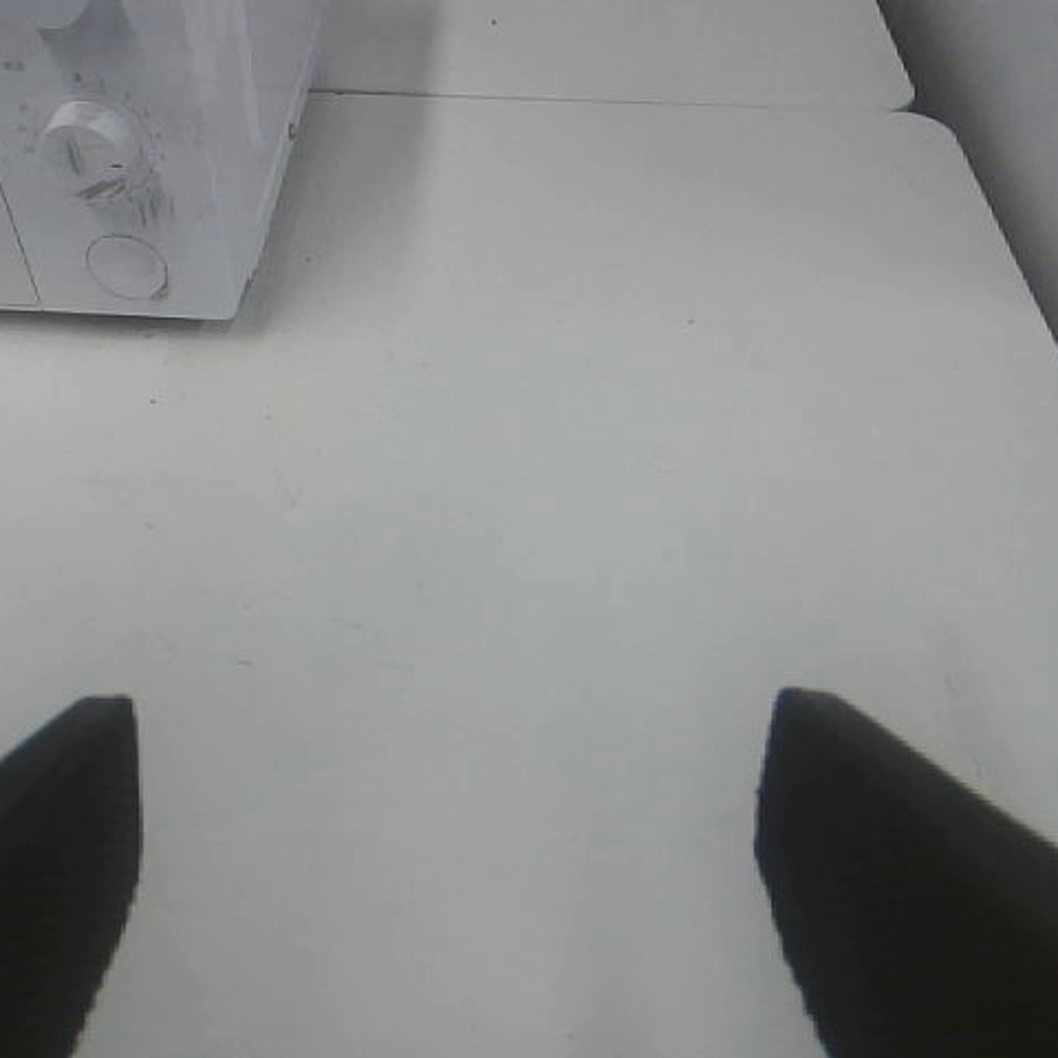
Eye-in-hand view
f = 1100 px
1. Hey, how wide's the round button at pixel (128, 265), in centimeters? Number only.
4
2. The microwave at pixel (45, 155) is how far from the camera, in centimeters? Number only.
44
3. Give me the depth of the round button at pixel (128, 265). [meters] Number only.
0.50
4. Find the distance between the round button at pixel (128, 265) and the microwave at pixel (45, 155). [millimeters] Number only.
70
